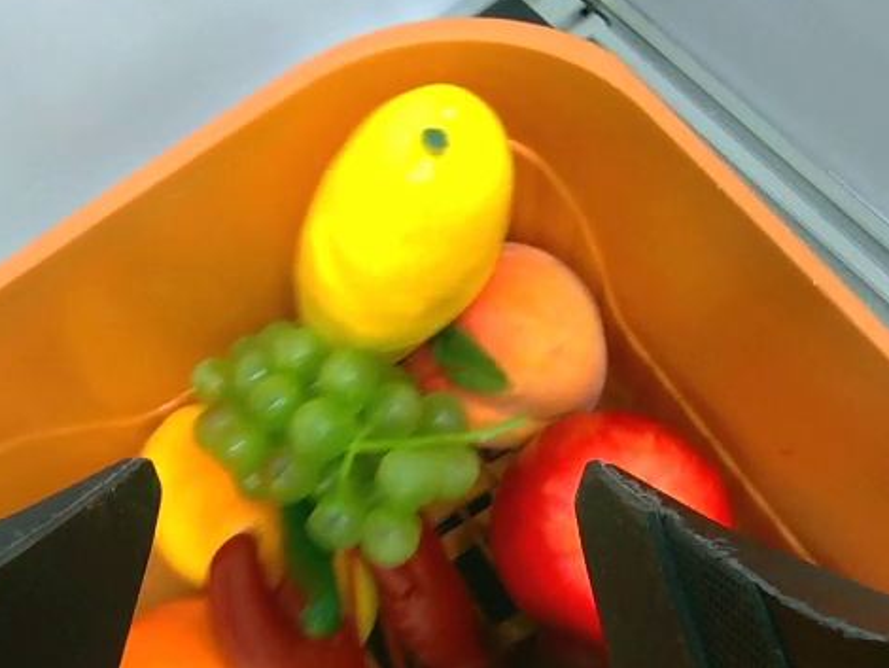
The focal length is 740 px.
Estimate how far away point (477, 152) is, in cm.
18.7
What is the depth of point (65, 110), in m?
0.34
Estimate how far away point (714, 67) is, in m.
0.41
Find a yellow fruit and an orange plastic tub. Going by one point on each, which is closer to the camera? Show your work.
Yellow fruit: pixel (405, 226), depth ≈ 19.2 cm
Orange plastic tub: pixel (40, 377), depth ≈ 24.2 cm
Depths: 19.2 < 24.2
Closer to the camera: yellow fruit
